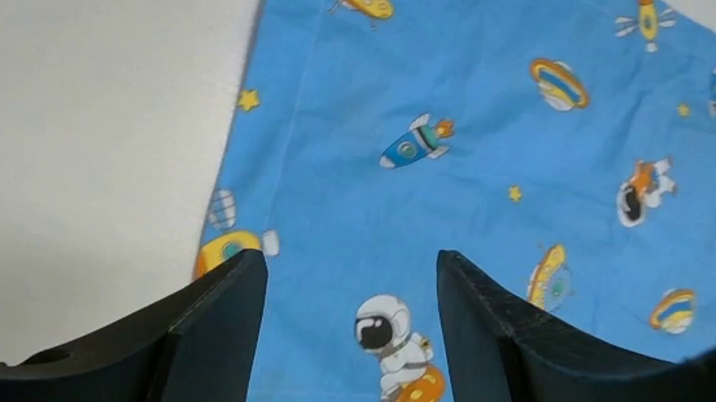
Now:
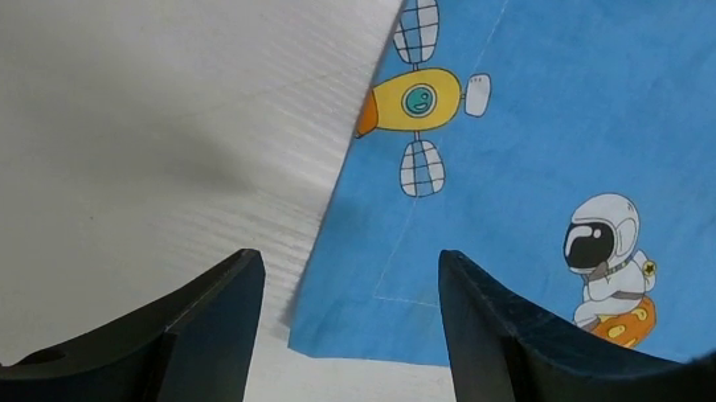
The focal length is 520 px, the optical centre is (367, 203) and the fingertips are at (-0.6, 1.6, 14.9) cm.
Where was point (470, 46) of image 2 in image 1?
[258, 215]
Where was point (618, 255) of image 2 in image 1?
[399, 336]
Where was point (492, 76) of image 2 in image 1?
[277, 230]
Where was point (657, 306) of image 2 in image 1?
[441, 370]
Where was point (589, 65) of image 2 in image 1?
[336, 215]
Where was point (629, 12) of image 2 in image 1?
[352, 182]
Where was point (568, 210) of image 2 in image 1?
[352, 310]
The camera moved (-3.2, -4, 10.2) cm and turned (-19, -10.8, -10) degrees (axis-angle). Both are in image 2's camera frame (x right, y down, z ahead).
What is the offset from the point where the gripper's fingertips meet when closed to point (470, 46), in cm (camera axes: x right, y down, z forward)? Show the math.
In image 1: (258, 215)
Lens distortion: small
Corrected for the turn = (258, 215) rotated by (19, 10.8, 10) degrees = (370, 28)
Parallax in x = 370 - 470 = -100 px
Pixels from centre = 370 - 367 = 3 px
Depth = (focal length × move right - pixels from centre × move ahead) / parallax = (520 × (-3.2) - 3 × 10.2) / (-100) = (-1664 - 30.6) / (-100) = -1694.6 / (-100) = 16.9 cm
Right of the camera = (x - centre x) × depth / focal length = (470 - 367) × 16.9 / 520 = 3.3 cm
Down from the camera = (y - centre y) × depth / focal length = (46 - 203) × 16.9 / 520 = -5.1 cm
From the fingertips = (right, down, depth) - fingertips = (3.3, -5.1, 16.9) - (-0.6, 1.6, 14.9) = (3.9, -6.7, 2.0) cm
Between the fingers? no
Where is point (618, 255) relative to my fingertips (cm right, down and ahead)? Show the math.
In image 1: (399, 336)
Lens distortion: small
Corrected for the turn = (399, 336) rotated by (19, 10.8, 10) degrees = (489, 174)
Parallax in x = 489 - 618 = -129 px
Pixels from centre = 489 - 367 = 122 px
Depth = (focal length × move right - pixels from centre × move ahead) / parallax = (520 × (-3.2) - 122 × 10.2) / (-129) = (-1664 - 1244.4) / (-129) = -2908.4 / (-129) = 22.5 cm
Right of the camera = (x - centre x) × depth / focal length = (618 - 367) × 22.5 / 520 = 10.9 cm
Down from the camera = (y - centre y) × depth / focal length = (255 - 203) × 22.5 / 520 = 2.2 cm
From the fingertips = (right, down, depth) - fingertips = (10.9, 2.2, 22.5) - (-0.6, 1.6, 14.9) = (11.5, 0.6, 7.6) cm
Between the fingers? no
